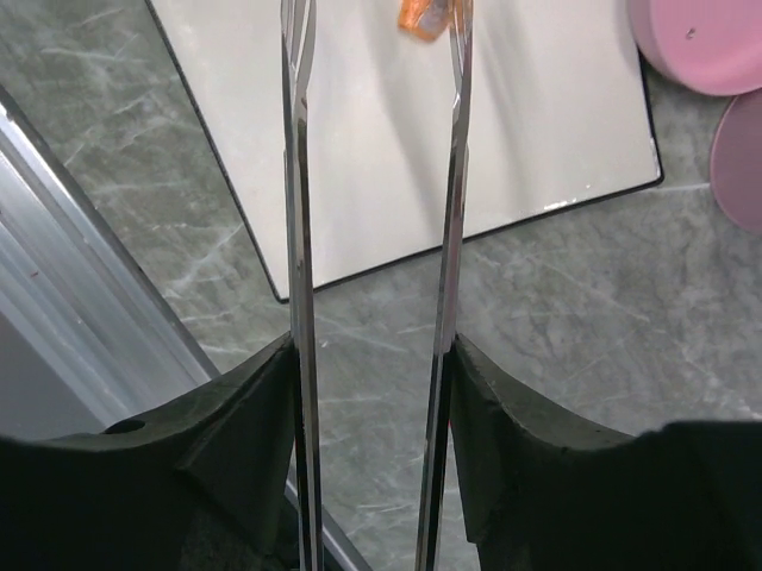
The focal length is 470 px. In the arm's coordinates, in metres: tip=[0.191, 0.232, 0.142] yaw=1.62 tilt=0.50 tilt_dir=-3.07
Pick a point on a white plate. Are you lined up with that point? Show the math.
White plate: pixel (562, 137)
Where the gripper would land: (385, 239)
Error right in the picture ≈ 0.091 m
Error up in the picture ≈ 0.054 m
Picture right, in the arm's axes = (cos(yaw), sin(yaw)) = (cos(1.62), sin(1.62)) = (-0.049, 0.999)
Picture up, in the arm's axes = (-sin(yaw), cos(yaw)) = (-0.999, -0.049)
Move = error right · picture right + error up · picture up = 0.091 · (-0.049, 0.999) + 0.054 · (-0.999, -0.049) = (-0.058, 0.088) m
Goal = tip + move = (0.191, 0.232) + (-0.058, 0.088) = (0.133, 0.320) m
Length of the move = √((-0.058)² + 0.088²) = 0.105 m
Lined up (within 0.02 m)? 0.105 ≥ 0.02, so no
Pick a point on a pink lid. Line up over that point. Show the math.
Pink lid: pixel (736, 148)
Where the gripper would land: (385, 239)
Error right in the picture ≈ 0.194 m
Error up in the picture ≈ 0.047 m
Picture right, in the arm's axes = (cos(yaw), sin(yaw)) = (cos(1.62), sin(1.62)) = (-0.049, 0.999)
Picture up, in the arm's axes = (-sin(yaw), cos(yaw)) = (-0.999, -0.049)
Move = error right · picture right + error up · picture up = 0.194 · (-0.049, 0.999) + 0.047 · (-0.999, -0.049) = (-0.056, 0.192) m
Goal = tip + move = (0.191, 0.232) + (-0.056, 0.192) = (0.135, 0.424) m
Length of the move = √((-0.056)² + 0.192²) = 0.200 m
Lined up before moving (within 0.02 m)? 0.200 ≥ 0.02, so no
